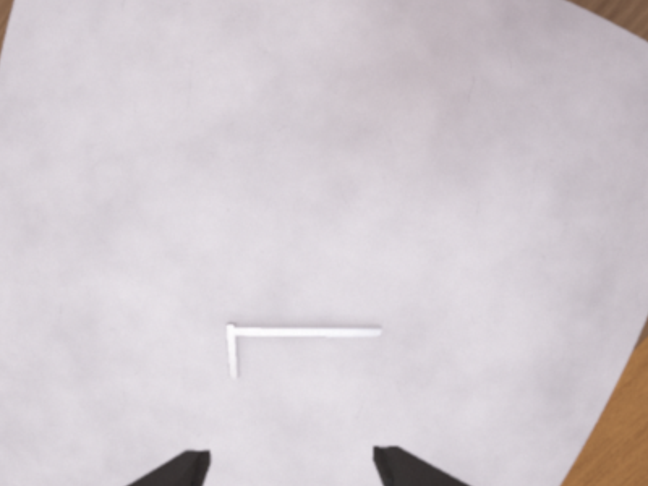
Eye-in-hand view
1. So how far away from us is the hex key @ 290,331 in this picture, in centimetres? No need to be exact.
I'd say 29 centimetres.
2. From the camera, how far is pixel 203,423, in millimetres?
Its depth is about 310 millimetres.
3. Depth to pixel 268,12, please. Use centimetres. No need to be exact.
About 26 centimetres from the camera.
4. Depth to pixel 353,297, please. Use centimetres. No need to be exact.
Looks like 29 centimetres.
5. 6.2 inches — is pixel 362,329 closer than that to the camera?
no
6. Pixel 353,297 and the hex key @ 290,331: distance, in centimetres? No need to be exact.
The distance is about 4 centimetres.
